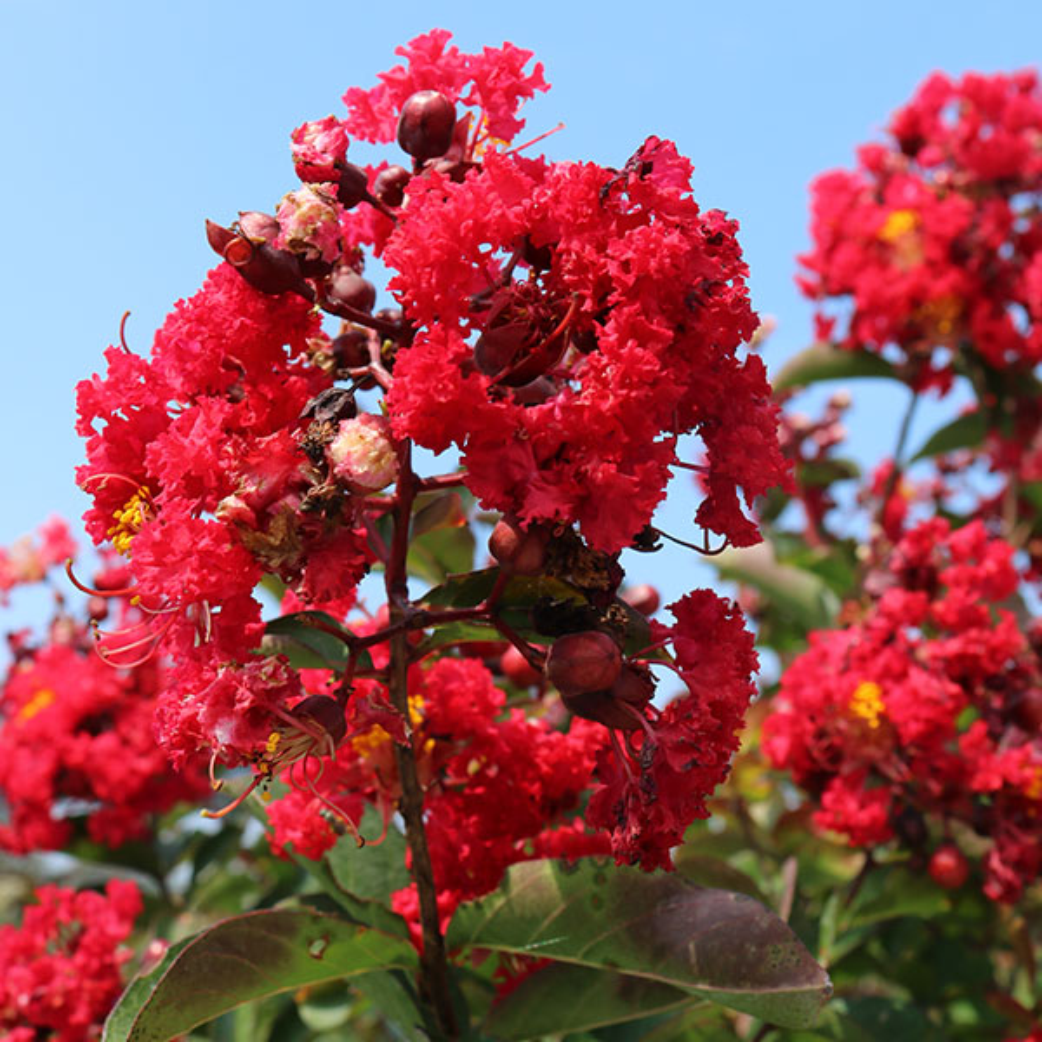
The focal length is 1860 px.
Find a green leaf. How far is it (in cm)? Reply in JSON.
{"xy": [650, 936], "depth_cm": 25.6}
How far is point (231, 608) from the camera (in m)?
0.235
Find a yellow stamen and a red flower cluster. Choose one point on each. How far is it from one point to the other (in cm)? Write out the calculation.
Yellow stamen: pixel (131, 520), depth ≈ 24.7 cm
Red flower cluster: pixel (474, 372), depth ≈ 22.9 cm
Difference in the image plane ≈ 5.0 cm
Depth difference = 24.7 − 22.9 = 1.8 cm
Straight-line distance = √(difference in the image plane² + depth difference²) = √(5.0² + 1.8²) = 5.3 cm
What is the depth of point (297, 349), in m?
0.251
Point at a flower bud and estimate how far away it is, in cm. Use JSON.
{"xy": [268, 268], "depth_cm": 23.9}
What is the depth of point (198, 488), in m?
0.238
